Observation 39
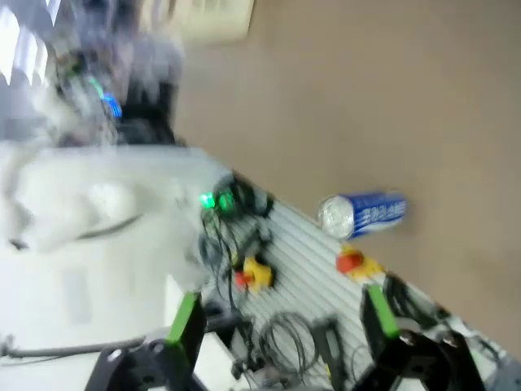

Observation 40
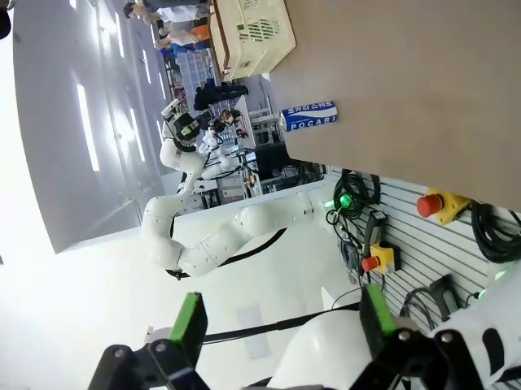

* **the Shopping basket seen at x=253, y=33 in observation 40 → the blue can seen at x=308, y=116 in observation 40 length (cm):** 31.8
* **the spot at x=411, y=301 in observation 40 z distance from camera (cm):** 68.0
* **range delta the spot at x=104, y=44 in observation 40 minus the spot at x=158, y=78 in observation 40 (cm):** -192.5
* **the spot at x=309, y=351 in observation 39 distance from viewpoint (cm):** 67.0
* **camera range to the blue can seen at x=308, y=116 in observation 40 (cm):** 63.6
